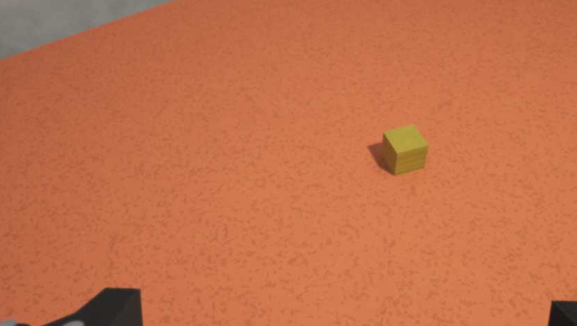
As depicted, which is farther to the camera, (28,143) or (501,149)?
(28,143)

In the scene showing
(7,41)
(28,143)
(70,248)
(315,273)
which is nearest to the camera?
(315,273)

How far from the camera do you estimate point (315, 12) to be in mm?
514

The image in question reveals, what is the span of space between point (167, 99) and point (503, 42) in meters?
0.342

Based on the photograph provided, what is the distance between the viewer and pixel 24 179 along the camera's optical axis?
35.9 centimetres

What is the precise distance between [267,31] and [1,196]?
31.2 centimetres

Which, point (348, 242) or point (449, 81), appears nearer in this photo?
point (348, 242)

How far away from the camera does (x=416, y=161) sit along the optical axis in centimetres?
31.6

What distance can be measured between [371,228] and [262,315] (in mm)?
94

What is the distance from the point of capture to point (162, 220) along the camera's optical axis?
314mm

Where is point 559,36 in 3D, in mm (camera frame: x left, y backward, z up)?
(-272, -427, 127)

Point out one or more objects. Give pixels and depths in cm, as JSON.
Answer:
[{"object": "block", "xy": [404, 150], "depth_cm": 30.5}]

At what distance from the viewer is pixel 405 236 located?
0.284m

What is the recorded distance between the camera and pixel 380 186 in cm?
31.6

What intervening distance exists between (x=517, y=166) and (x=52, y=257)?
13.54 inches

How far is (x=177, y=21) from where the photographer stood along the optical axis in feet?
1.748

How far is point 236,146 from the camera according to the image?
36.1 cm

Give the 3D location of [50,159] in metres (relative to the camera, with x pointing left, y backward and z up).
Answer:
(0.210, -0.374, 0.003)
